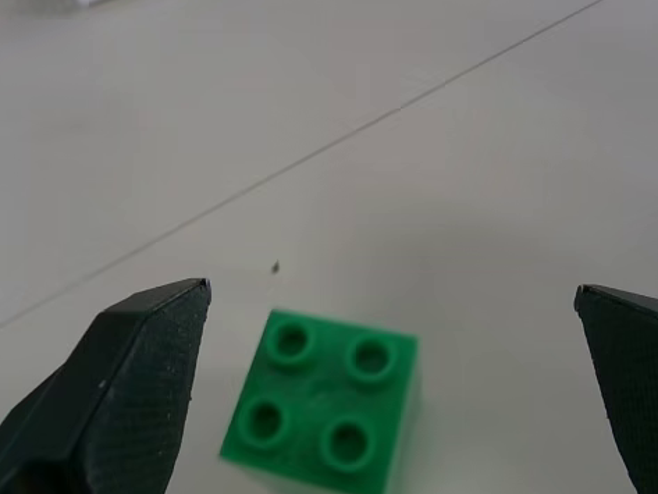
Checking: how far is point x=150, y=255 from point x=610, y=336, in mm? approx. 158 millimetres
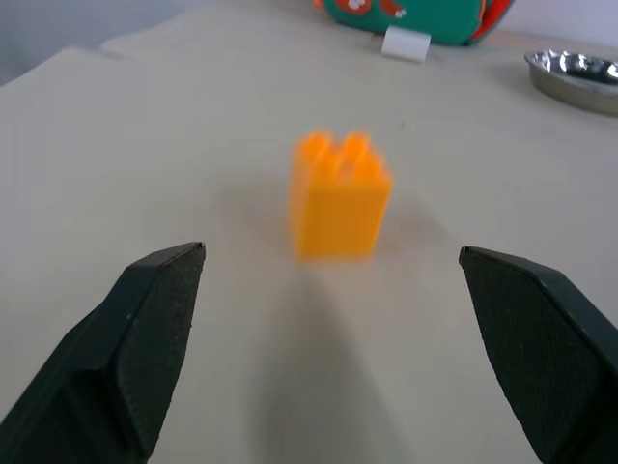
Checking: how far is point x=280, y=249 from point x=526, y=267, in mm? approx. 97 millimetres
